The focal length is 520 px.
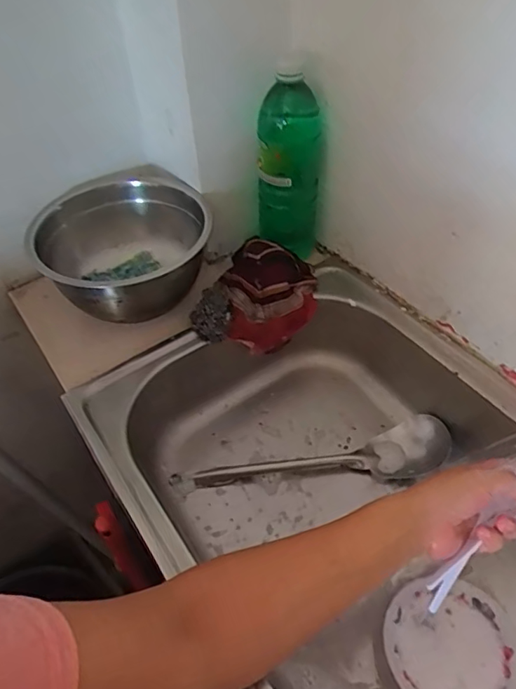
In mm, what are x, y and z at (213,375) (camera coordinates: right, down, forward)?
(-59, 41, 691)

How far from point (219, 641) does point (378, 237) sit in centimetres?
48.2

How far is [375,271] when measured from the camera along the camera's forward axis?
0.684 metres

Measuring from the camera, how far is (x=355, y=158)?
2.125 ft

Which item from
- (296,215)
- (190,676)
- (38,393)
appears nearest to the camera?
(190,676)

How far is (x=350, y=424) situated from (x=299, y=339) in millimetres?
134

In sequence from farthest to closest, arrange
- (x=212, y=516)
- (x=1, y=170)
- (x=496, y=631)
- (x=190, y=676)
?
1. (x=1, y=170)
2. (x=212, y=516)
3. (x=496, y=631)
4. (x=190, y=676)

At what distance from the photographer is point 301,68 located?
0.581m

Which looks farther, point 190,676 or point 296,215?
point 296,215

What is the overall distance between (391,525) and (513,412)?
217 millimetres

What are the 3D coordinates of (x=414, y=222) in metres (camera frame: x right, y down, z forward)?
(0.177, -0.137, 0.588)

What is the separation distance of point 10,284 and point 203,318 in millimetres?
314

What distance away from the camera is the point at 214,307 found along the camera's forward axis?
64.1 cm

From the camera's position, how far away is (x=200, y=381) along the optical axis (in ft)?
2.259

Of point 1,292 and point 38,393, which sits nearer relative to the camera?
point 1,292

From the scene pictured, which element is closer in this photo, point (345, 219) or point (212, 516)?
point (212, 516)

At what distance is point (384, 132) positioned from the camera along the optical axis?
0.594 meters

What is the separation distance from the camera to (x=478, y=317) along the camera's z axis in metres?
0.568

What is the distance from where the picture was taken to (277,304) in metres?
0.659

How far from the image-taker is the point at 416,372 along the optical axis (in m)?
0.675

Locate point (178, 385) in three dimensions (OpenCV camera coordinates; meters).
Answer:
(-0.103, 0.053, 0.674)

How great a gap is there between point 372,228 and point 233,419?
1.011 ft

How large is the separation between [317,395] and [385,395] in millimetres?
90
